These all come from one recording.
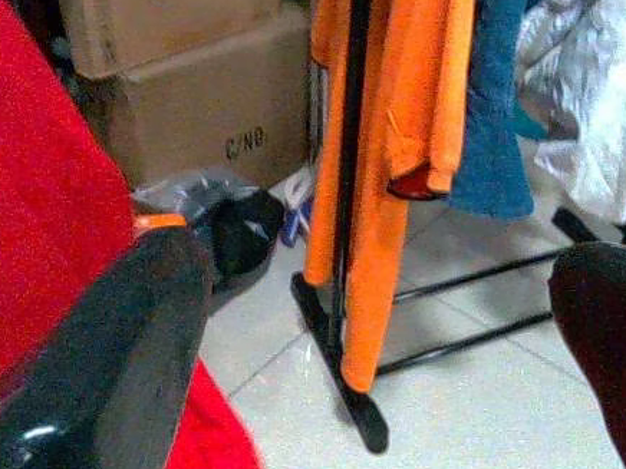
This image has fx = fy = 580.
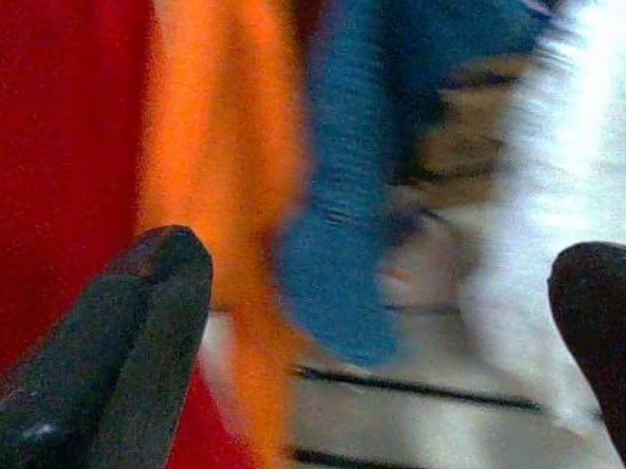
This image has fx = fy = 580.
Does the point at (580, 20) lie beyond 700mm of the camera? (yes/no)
No
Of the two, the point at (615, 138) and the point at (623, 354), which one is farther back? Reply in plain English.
Farther: the point at (615, 138)
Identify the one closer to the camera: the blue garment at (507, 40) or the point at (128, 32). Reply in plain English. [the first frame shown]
Looks like the blue garment at (507, 40).
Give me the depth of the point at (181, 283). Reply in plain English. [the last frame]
87mm from the camera.
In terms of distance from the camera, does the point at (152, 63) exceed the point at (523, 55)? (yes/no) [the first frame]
Yes
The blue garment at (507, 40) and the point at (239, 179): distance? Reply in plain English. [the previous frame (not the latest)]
~695mm
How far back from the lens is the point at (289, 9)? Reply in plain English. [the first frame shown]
Depth: 1151mm.
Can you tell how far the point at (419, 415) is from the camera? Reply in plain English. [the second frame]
861mm from the camera.
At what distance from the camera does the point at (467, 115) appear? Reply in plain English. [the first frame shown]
566mm or so.
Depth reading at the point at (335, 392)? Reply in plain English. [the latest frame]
It's 888mm away.
